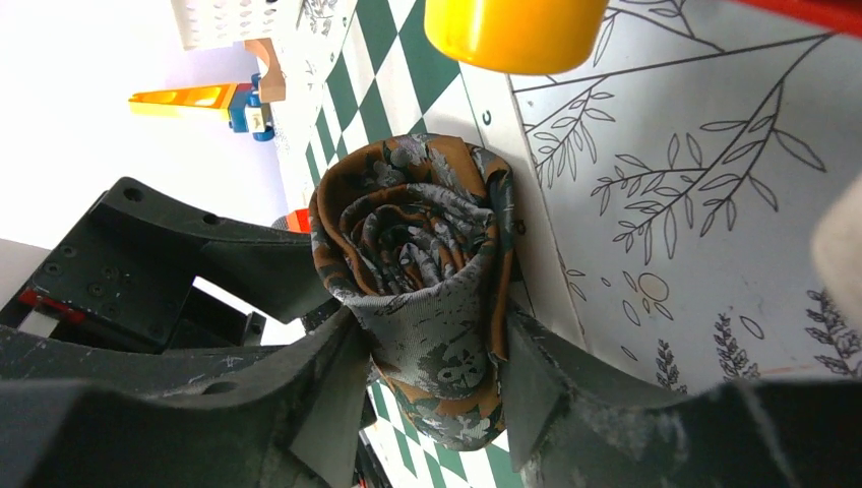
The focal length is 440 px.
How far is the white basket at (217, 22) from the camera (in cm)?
29.8
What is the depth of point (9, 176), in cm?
55.6
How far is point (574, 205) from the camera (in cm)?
12.0
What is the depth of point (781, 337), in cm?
8.1
